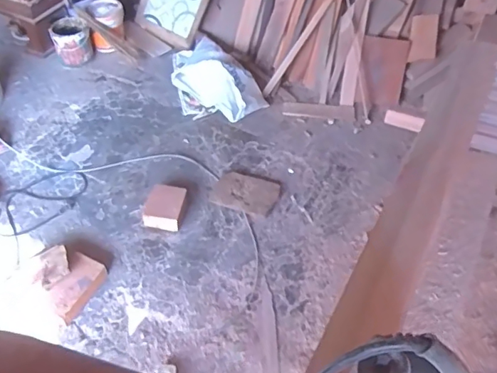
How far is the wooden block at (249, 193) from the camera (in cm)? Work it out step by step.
Opposite edges: (214, 183), (277, 201)
Actual size: about 24.3 cm
Apparent size = sqrt((277 - 214)^2 + (201 - 183)^2) = 66 px
Focal length: about 500 px
Depth = focal length * actual size / apparent size = 500 * 24.3 / 66 = 184.1 cm
